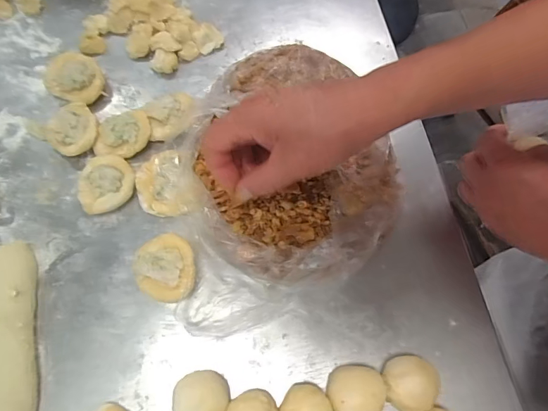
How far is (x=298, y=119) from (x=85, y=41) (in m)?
0.330

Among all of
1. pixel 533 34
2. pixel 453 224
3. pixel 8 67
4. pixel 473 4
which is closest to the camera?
pixel 533 34

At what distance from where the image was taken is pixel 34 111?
0.437 metres

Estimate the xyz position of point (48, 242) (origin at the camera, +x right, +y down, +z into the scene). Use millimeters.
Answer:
(-214, 35, 383)

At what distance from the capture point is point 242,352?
351 mm

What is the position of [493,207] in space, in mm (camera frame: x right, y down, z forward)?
(177, 1, 325)

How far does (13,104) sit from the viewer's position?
1.450ft

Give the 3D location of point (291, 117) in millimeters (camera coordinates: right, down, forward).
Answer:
(12, -59, 271)

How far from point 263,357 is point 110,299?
5.82 inches

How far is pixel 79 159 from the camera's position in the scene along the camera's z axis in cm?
40.9

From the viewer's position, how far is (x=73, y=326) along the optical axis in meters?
0.355

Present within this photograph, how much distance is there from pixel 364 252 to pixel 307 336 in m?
0.090

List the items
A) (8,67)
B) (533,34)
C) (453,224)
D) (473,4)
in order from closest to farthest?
(533,34), (453,224), (8,67), (473,4)

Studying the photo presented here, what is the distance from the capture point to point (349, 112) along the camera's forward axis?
10.46 inches

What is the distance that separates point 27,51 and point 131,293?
32.0 cm

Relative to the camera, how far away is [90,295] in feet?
1.203

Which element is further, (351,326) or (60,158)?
(60,158)

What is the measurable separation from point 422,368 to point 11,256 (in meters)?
0.361

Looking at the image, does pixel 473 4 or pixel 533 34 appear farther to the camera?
pixel 473 4

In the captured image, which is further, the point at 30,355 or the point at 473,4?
the point at 473,4

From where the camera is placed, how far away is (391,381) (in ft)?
1.040

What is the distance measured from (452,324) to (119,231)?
32.0 centimetres

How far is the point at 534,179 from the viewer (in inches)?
11.47
